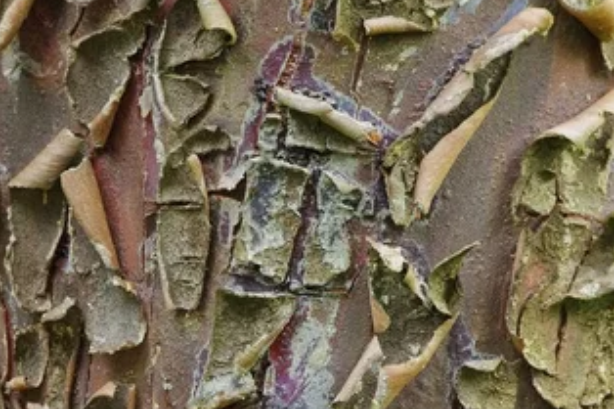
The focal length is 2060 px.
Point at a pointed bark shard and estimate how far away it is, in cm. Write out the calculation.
Pixel: (456, 106)
Endpoints: (390, 214), (534, 8)
Span in pixels = sqrt((534 - 390)^2 + (214 - 8)^2) = 251 px
Physical span: about 6.0 cm
Distance from the camera = focal length * physical span / span in pixels = 2060 * 6.0 / 251 = 49.2 cm
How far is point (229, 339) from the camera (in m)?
0.491
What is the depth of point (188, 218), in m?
0.496
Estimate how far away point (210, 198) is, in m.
0.495
